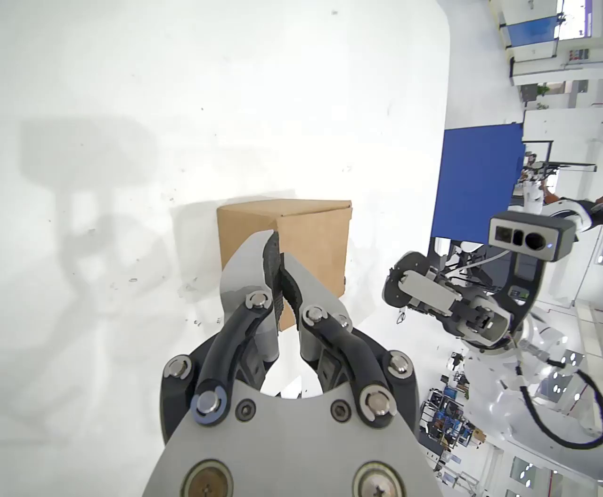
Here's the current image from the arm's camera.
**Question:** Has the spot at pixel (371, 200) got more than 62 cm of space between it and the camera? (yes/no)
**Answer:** no

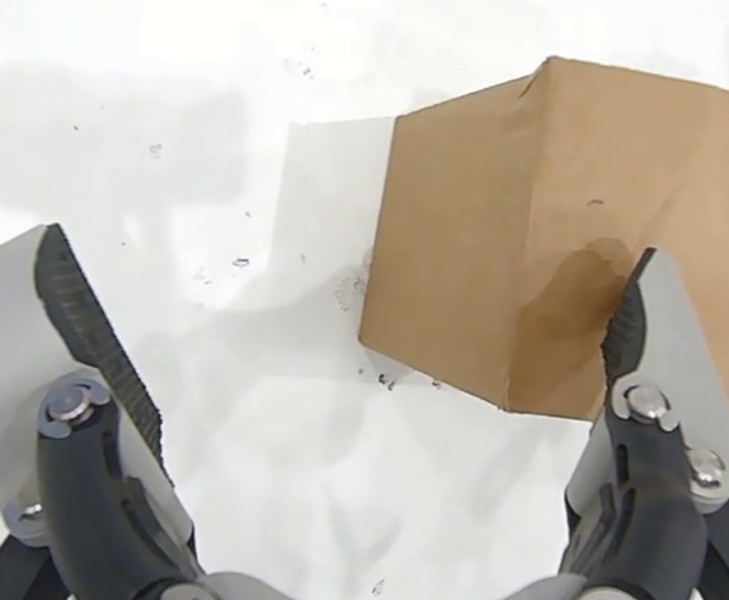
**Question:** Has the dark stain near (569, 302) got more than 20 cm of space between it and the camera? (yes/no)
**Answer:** no

